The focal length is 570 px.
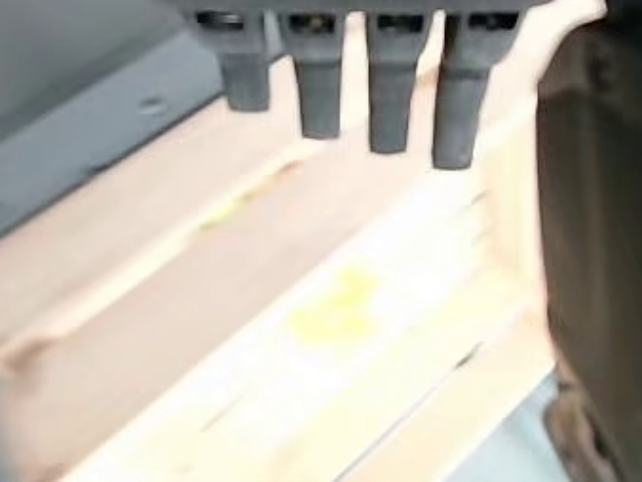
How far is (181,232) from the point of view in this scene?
26.1 cm

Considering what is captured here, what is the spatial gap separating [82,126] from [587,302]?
0.248 meters

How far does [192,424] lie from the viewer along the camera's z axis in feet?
1.480

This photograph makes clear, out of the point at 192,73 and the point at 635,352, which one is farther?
the point at 192,73

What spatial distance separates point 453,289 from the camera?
0.587 m

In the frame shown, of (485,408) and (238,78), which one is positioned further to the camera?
(485,408)

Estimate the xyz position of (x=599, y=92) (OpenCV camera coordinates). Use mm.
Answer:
(33, -18, 66)

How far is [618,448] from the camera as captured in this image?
0.089m

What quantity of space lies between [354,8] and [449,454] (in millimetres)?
547

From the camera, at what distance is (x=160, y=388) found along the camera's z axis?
0.731 ft

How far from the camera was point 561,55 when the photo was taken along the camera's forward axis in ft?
0.232

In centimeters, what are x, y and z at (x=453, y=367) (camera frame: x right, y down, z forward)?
(13.4, 12.5, 59.2)

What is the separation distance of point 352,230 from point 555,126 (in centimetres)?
16.5

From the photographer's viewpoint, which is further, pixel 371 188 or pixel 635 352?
pixel 371 188

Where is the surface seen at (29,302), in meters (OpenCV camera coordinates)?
(-0.124, 0.025, 0.259)

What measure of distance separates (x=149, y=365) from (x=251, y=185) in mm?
88

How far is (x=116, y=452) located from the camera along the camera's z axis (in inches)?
8.61

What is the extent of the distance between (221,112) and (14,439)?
16.6cm

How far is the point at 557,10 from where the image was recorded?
26.3 cm

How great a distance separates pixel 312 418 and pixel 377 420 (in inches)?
2.47

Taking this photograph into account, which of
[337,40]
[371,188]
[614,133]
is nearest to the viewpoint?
[614,133]

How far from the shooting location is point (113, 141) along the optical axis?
282mm

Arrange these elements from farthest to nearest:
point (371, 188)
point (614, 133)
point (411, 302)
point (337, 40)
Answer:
point (411, 302)
point (371, 188)
point (337, 40)
point (614, 133)
